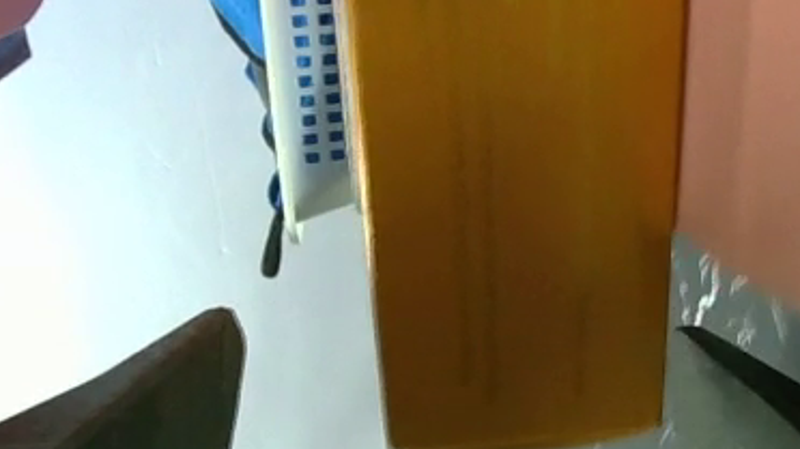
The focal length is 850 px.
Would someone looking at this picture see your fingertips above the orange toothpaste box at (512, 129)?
No.
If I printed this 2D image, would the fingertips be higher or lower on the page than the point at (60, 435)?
Higher.
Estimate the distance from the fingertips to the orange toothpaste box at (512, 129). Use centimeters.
About 5.5 cm.
